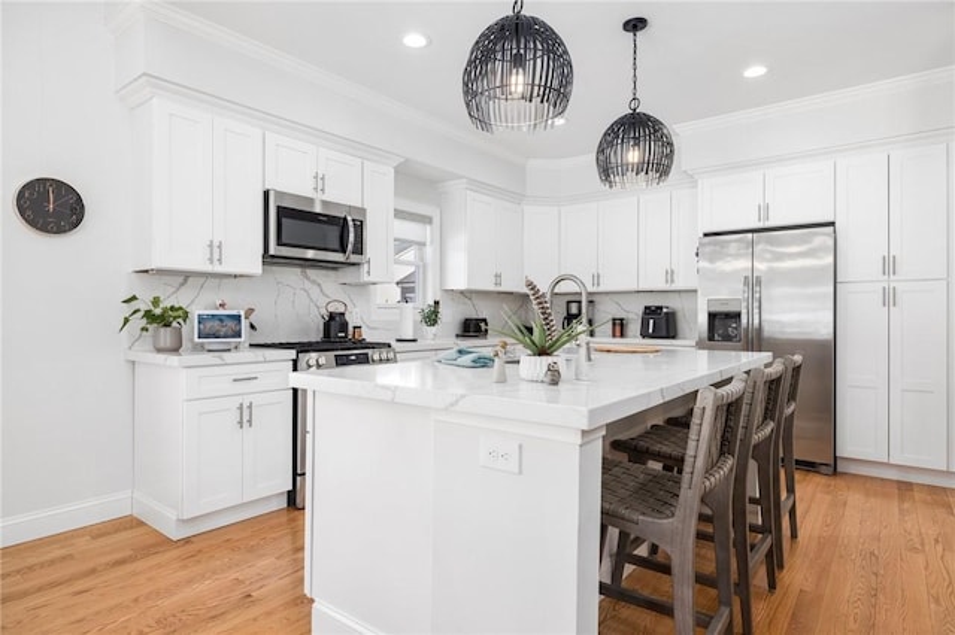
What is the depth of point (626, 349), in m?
3.255
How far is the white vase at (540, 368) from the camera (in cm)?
181.7
